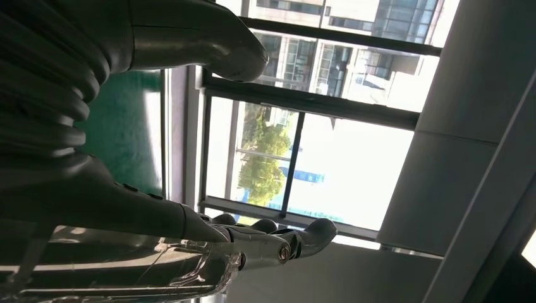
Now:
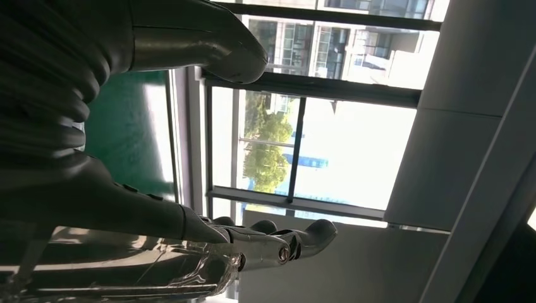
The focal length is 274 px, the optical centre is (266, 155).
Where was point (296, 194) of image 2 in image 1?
[289, 209]
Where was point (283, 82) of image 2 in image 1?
[283, 96]
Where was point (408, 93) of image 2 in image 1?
[406, 115]
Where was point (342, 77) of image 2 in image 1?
[343, 94]
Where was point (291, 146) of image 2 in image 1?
[288, 159]
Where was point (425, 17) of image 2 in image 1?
[426, 42]
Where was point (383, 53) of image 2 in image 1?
[384, 74]
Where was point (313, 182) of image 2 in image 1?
[309, 197]
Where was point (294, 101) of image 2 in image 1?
[293, 115]
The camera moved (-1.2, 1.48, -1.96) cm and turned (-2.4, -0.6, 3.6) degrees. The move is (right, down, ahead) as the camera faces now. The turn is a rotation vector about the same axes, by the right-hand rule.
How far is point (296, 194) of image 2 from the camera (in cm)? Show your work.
Same point in image 1: (289, 209)
Lens distortion: small
With the camera's turn undone = (289, 209) rotated by (2.4, 0.6, -3.6) degrees = (295, 196)
Disparity in y = 196 - 194 = 2 px, too small to triangulate
Depth ~ 330.2 cm
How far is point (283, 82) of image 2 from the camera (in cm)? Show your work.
Same point in image 1: (283, 96)
Lens distortion: small
With the camera's turn undone = (283, 96) rotated by (2.4, 0.6, -3.6) degrees = (282, 83)
Disparity in x = 282 - 283 = -1 px, too small to triangulate
Depth ~ 283.3 cm
